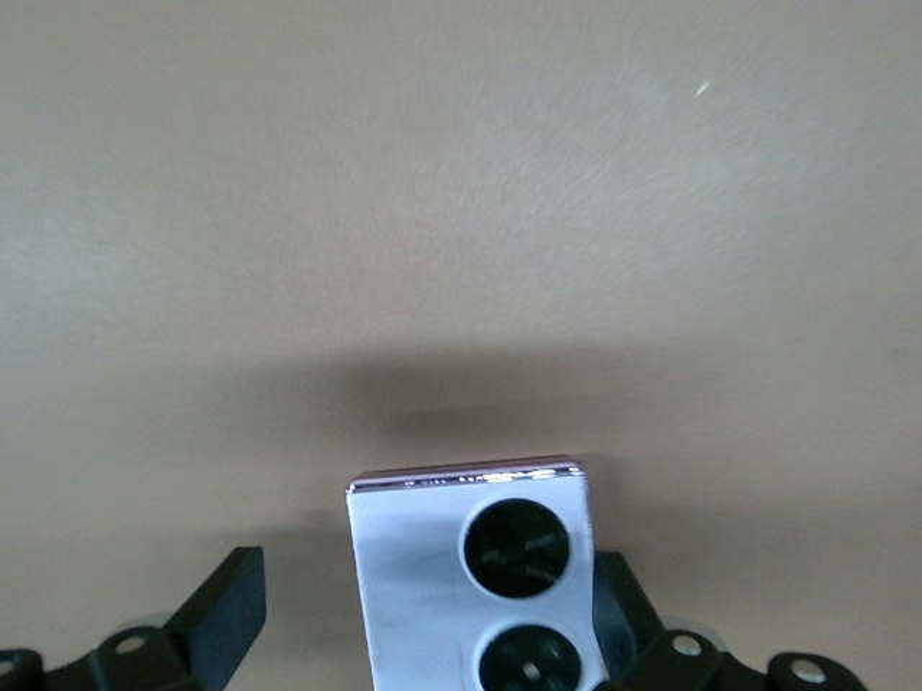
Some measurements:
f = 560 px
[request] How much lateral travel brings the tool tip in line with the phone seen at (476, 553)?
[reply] 0.5 inches to the right
